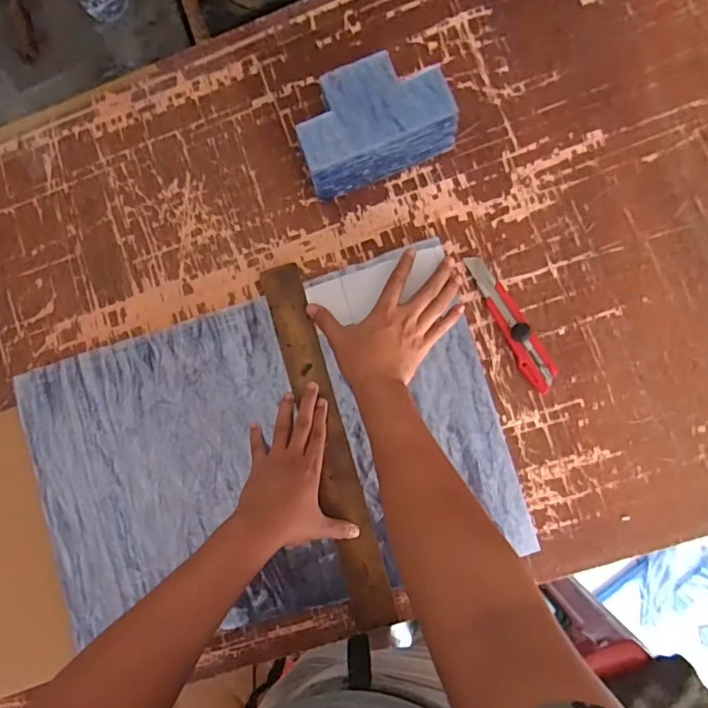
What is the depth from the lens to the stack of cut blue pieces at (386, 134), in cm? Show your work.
Opposite edges: (299, 146), (449, 87)
True size parallel to the image plane: about 19.0 cm
Apparent size = sqrt((449 - 299)^2 + (146 - 87)^2) = 161 px
Focal length: about 510 px
Depth = focal length * true size / apparent size = 510 * 19.0 / 161 = 60.2 cm
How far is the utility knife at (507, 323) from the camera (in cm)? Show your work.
Opposite edges: (469, 257), (550, 389)
True size parallel to the image plane: about 17.8 cm
Apparent size = sqrt((550 - 469)^2 + (389 - 257)^2) = 155 px
Depth = focal length * true size / apparent size = 510 * 17.8 / 155 = 58.6 cm
